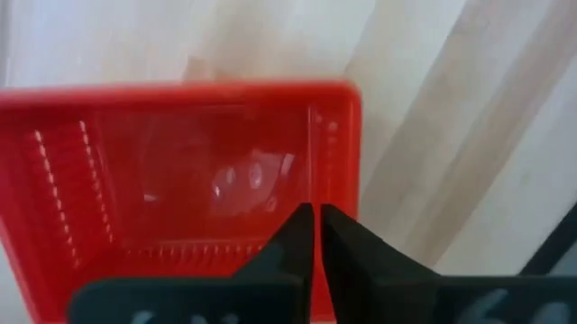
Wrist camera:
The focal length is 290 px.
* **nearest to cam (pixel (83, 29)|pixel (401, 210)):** pixel (83, 29)
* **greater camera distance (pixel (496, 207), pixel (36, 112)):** pixel (496, 207)
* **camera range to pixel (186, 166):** 0.187 metres
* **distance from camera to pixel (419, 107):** 0.188 metres
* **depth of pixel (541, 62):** 0.180 metres
